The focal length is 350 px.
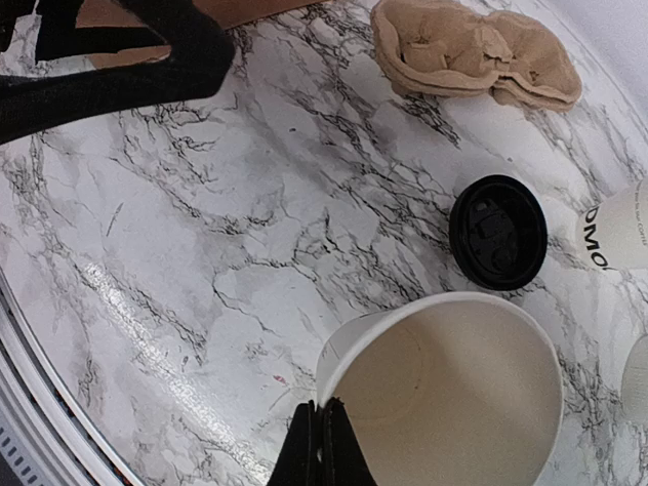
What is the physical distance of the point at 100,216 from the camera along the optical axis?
0.795 feet

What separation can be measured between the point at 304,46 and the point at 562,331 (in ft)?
1.167

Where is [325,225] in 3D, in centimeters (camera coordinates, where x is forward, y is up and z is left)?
(26.2, 1.3, -0.1)

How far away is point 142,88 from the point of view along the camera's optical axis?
66 mm

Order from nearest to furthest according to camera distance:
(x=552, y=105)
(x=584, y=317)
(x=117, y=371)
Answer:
(x=117, y=371), (x=552, y=105), (x=584, y=317)

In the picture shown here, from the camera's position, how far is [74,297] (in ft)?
0.750

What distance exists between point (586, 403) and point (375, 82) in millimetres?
374

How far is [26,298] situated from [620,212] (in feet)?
1.653

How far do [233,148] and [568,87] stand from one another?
1.055ft

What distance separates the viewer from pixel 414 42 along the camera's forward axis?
286 mm

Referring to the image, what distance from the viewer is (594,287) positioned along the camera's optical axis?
283 mm

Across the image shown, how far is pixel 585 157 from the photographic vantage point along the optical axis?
1.020 ft

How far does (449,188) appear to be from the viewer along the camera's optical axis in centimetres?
28.0

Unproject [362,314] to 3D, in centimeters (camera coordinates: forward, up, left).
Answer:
(25.3, -5.2, -2.8)

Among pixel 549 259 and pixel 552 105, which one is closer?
pixel 552 105

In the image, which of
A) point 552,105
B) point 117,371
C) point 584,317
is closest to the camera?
point 117,371

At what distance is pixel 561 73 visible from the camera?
0.270 m

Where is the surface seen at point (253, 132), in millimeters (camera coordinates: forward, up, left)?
(269, 88, 56)

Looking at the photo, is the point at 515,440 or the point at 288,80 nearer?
the point at 515,440

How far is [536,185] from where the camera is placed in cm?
29.3

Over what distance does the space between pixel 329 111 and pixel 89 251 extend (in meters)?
0.226

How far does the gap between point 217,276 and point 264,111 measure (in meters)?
0.137

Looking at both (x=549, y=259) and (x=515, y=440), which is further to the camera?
(x=549, y=259)
